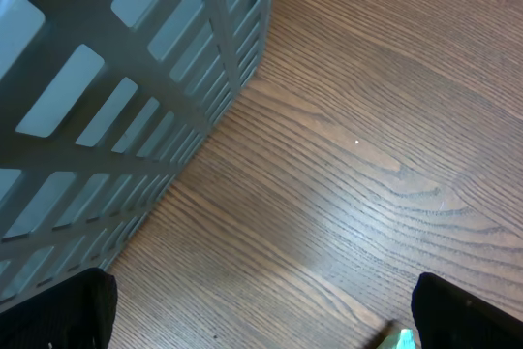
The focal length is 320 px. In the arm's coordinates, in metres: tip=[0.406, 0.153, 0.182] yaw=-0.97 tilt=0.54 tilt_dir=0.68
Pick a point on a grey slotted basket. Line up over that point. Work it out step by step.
Grey slotted basket: pixel (79, 168)
Spot straight below the gripper: (269, 231)
Error right in the image ≈ -0.072 m
Error up in the image ≈ 0.038 m
Image right, in the arm's axes = (cos(yaw), sin(yaw)) = (cos(-0.97), sin(-0.97)) = (0.565, -0.825)
Image up, in the arm's axes = (-sin(yaw), cos(yaw)) = (0.825, 0.565)
Move = error right × image right + error up × image up = -0.072 × (0.565, -0.825) + 0.038 × (0.825, 0.565) = (-0.009, 0.081) m
Goal = tip + move = (0.406, 0.153) + (-0.009, 0.081) = (0.397, 0.234) m
Length of the move = √((-0.009)² + 0.081²) = 0.081 m
Lined up before the move (within 0.02 m)? 0.081 ≥ 0.02, so no
